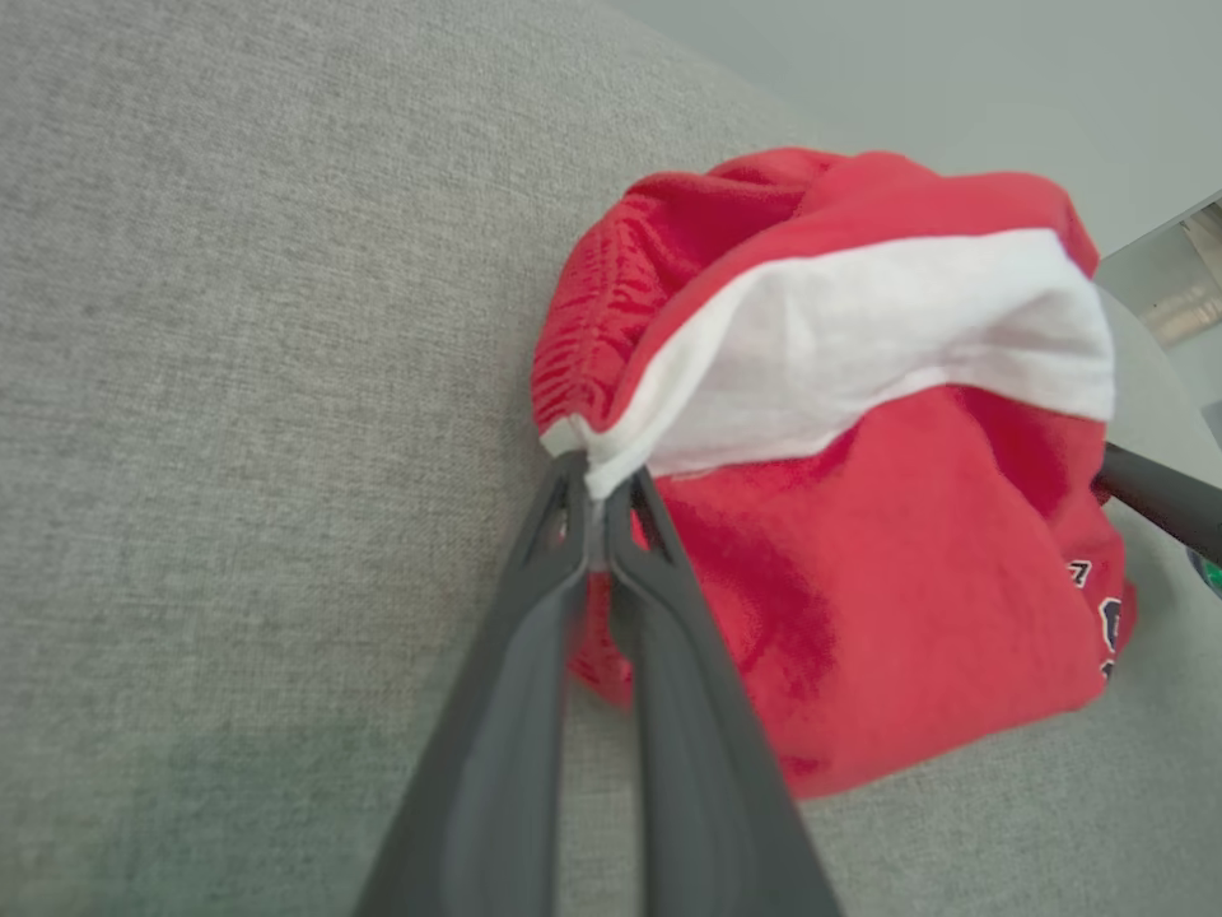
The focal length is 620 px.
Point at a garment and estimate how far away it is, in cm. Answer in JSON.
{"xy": [825, 341], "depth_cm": 10.1}
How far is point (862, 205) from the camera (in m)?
0.109
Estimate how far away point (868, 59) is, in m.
0.603
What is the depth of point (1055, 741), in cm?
18.9
